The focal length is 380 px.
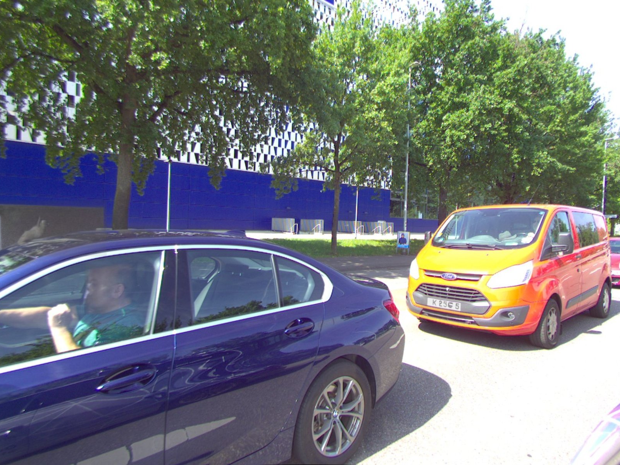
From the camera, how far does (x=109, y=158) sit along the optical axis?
16884mm

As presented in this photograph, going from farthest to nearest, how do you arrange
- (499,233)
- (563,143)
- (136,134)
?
(563,143), (136,134), (499,233)

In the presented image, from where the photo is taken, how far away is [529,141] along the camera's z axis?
21.9 metres

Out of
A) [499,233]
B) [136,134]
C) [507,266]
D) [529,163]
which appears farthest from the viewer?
[529,163]

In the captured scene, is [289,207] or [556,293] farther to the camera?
[289,207]

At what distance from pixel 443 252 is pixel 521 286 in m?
1.16

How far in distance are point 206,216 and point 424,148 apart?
16.4m

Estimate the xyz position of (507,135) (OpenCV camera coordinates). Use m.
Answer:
(11.59, -5.50, 22.55)

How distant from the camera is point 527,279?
488 cm

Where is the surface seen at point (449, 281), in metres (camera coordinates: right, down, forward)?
(1.88, 0.63, 5.20)

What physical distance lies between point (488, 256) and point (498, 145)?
1985 cm

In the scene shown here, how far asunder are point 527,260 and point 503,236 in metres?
0.80

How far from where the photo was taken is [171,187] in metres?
27.6

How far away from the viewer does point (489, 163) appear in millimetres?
23456

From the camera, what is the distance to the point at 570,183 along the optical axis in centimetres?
3108

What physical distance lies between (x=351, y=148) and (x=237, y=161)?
20.6 m

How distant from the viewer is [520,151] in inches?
867

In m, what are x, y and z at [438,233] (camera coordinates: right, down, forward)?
(2.12, 0.01, 6.34)

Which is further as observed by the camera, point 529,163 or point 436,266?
point 529,163

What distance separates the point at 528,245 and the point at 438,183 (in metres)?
20.3

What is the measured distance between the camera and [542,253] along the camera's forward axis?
508cm

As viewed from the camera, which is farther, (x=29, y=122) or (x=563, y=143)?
(x=563, y=143)

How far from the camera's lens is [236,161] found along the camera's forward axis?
101ft
